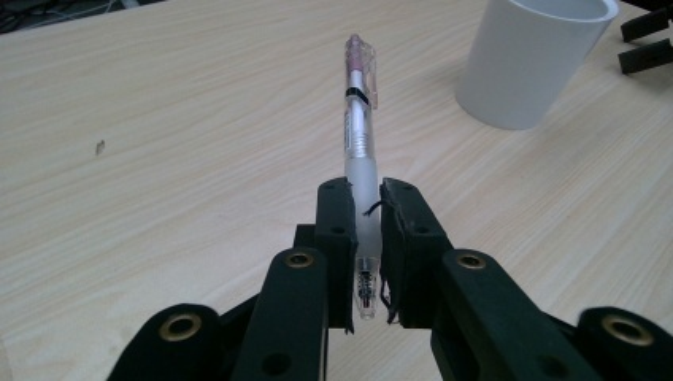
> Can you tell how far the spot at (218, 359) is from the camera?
Depth: 0.060 m.
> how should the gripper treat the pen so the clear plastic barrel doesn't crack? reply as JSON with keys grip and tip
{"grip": "light, even pressure on the middle of the barrel", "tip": "keep the writing end from hitting the table"}
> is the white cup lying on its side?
No, it's upright.
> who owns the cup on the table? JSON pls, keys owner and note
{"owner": null, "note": "can't tell from a photo"}
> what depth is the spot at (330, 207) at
Estimated at 0.093 m.
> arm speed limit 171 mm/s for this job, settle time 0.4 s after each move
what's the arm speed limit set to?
The arm speed limit is 171 mm/s.
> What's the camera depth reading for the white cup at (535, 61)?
Its depth is about 0.252 m.
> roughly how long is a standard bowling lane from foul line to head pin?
It's 60 feet, or about 18.3 metres, from the foul line to the head pin.
